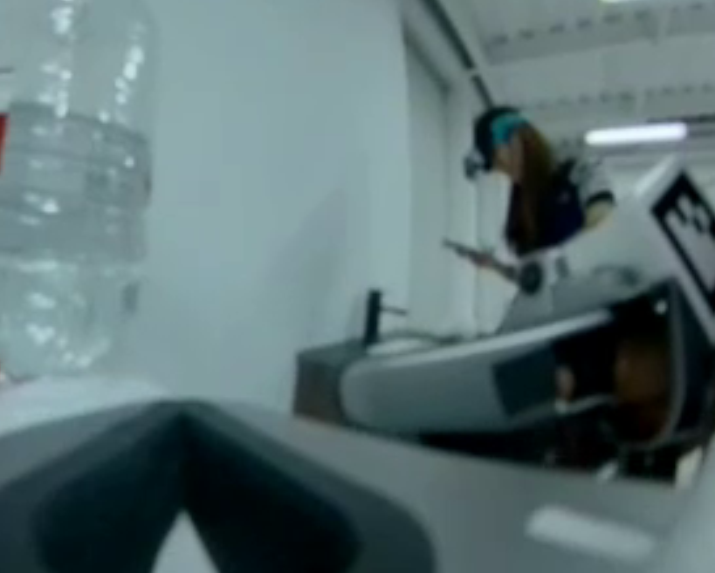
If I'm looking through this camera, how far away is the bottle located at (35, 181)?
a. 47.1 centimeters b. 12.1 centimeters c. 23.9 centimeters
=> c.
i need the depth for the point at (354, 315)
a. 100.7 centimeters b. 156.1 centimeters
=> b.
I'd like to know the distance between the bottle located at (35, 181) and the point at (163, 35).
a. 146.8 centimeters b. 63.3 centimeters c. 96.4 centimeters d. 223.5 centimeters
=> b.
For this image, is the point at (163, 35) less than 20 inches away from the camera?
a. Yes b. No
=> b.
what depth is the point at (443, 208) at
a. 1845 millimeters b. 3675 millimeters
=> b.
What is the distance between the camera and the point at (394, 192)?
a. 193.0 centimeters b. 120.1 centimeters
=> a.
